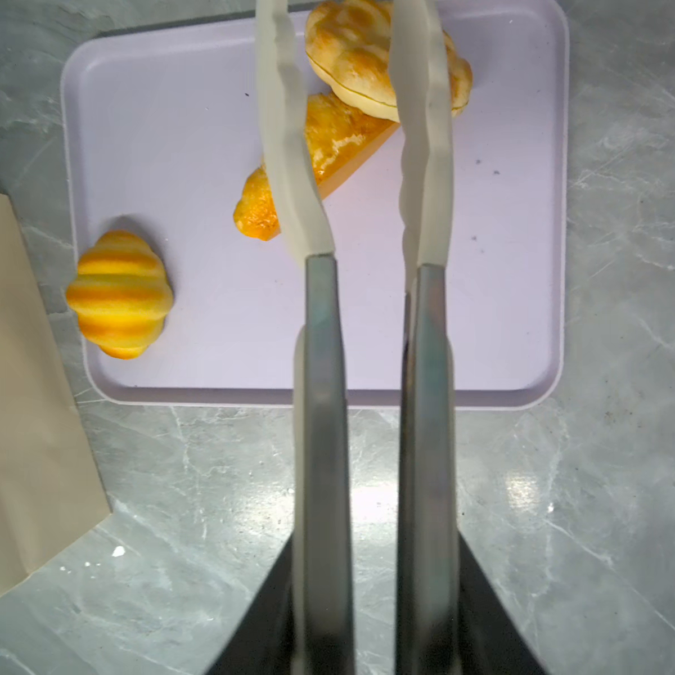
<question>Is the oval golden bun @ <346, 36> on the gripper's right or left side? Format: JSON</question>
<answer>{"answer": "left"}</answer>
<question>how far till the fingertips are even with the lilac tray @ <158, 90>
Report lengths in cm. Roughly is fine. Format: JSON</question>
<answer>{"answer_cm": 29}</answer>
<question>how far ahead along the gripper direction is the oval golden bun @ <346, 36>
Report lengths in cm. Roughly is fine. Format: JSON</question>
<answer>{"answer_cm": 19}</answer>
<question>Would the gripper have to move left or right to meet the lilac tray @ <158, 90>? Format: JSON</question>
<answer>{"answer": "left"}</answer>
